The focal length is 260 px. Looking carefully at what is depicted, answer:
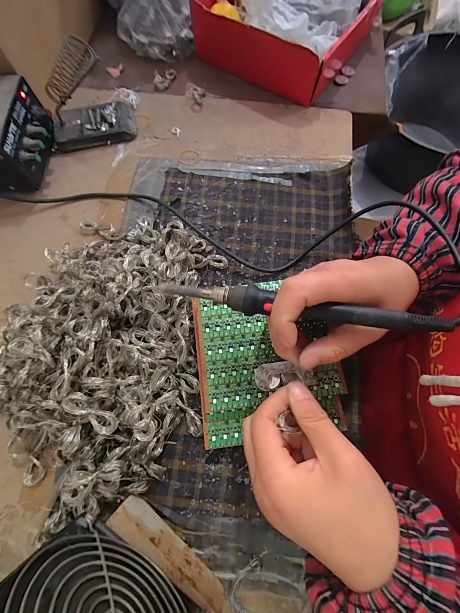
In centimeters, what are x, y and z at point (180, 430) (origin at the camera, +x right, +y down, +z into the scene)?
(-4.8, 12.1, 25.9)

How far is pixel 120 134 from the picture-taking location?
0.368m

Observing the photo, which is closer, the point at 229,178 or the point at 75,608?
the point at 75,608

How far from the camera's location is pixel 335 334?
0.193 m

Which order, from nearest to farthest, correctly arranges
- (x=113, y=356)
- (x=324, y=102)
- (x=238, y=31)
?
(x=113, y=356) → (x=238, y=31) → (x=324, y=102)

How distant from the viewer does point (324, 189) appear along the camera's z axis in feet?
1.132

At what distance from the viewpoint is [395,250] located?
0.713 feet

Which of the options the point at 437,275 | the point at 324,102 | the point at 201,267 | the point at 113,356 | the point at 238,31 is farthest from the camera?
the point at 324,102

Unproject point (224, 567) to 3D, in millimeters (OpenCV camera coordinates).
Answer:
(-4, 222, 226)

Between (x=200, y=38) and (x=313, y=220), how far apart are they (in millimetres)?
332

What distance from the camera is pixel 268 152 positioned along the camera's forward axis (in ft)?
1.211

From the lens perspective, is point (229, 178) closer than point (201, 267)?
No

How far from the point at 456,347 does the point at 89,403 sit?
0.905 feet

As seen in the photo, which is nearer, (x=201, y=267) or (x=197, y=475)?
(x=197, y=475)

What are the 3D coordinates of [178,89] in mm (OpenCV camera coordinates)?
(-79, -334, 407)

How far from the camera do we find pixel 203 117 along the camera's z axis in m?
0.389

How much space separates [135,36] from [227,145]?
0.806 ft

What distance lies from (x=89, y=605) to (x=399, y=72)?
0.967 metres

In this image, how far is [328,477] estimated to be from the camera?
0.509ft

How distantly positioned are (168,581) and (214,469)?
0.079 meters

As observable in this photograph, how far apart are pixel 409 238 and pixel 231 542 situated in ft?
0.969

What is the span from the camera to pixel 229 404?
0.760 ft

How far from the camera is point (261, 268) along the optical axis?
0.299 m
